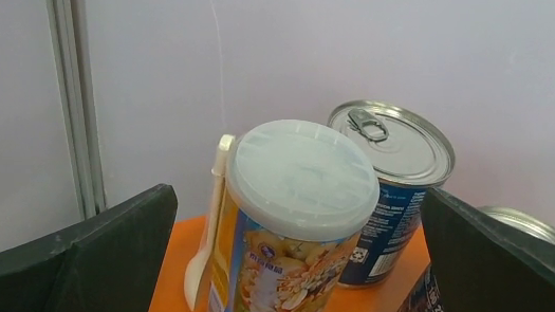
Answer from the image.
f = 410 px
Determine the axial distance between the fingertips and the translucent white lid at x=299, y=177. Use centimeters. Answer: 1.6 cm.
How much lateral travel brings the tool tip in line with the translucent white lid at x=299, y=177 (centimeters)? Answer: 0.2 cm to the right.
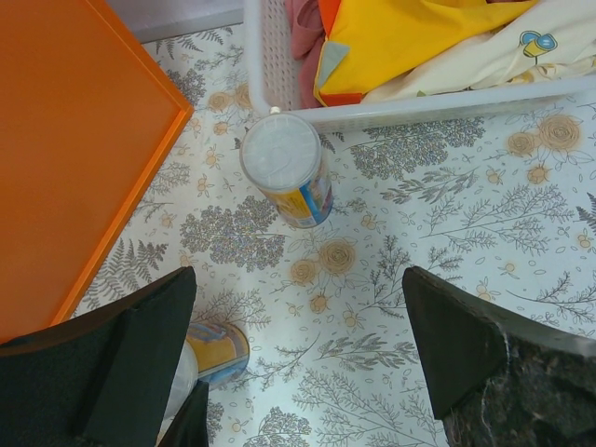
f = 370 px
Determine the axial distance between the fingertips and the white basket at x=272, y=65. Use centimeters. Answer: 29.5 cm.
How much lateral travel brings the tool tip in line with the translucent white lid at x=280, y=151 (centimeters)? Answer: 1.6 cm to the left.
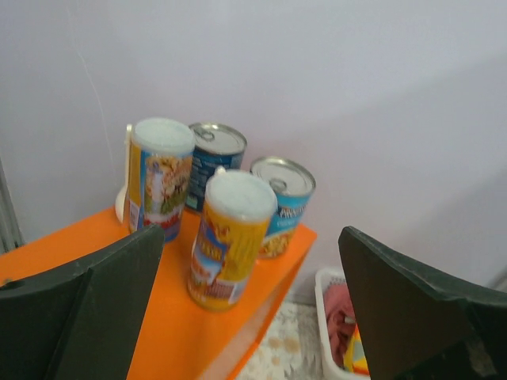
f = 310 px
Determine the axial distance between the fingertips and the translucent white lid at x=238, y=194. Use centimeters. Answer: 9.4 cm.
How much lateral travel brings the tool tip in line with the translucent white lid at x=238, y=194 (centimeters)? Answer: 1.1 cm to the left.
